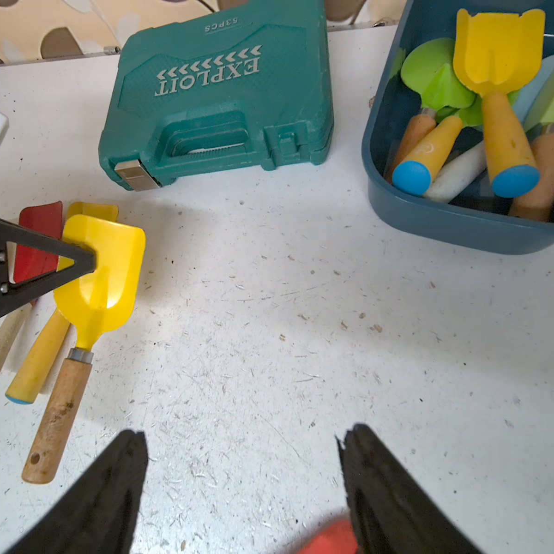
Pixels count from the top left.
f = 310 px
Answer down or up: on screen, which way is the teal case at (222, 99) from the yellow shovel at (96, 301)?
up
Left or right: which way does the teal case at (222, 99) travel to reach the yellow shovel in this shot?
left
